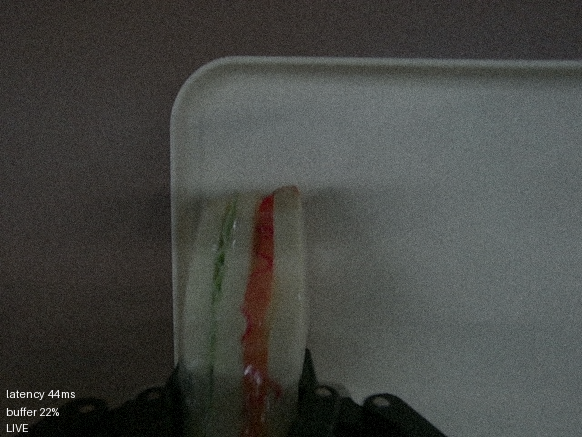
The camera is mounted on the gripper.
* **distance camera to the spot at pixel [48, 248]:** 221 mm
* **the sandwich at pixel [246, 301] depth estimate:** 131 mm
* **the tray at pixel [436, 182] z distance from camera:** 176 mm
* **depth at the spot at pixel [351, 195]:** 184 mm
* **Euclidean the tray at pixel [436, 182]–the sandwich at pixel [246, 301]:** 112 mm
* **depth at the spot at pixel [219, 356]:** 123 mm
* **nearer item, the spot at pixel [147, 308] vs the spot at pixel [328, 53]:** the spot at pixel [328, 53]
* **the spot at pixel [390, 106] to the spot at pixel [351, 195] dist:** 48 mm
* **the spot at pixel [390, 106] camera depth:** 174 mm
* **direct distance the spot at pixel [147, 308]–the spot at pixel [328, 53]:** 179 mm
